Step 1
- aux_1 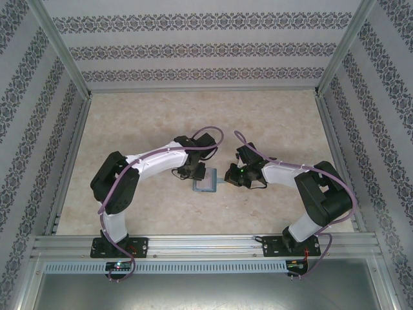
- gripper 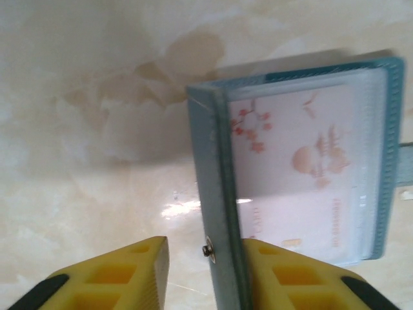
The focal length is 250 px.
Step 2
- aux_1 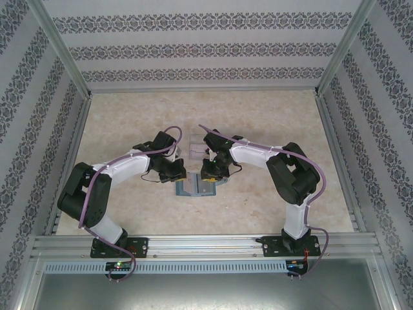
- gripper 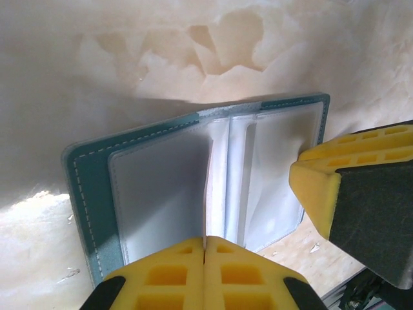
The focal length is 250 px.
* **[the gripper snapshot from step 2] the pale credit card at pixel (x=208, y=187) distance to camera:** 130 mm.
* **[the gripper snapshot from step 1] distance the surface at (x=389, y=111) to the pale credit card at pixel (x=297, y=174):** 51 mm.
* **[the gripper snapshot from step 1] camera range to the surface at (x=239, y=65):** 111 mm.
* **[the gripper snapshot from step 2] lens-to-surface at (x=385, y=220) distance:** 101 mm.
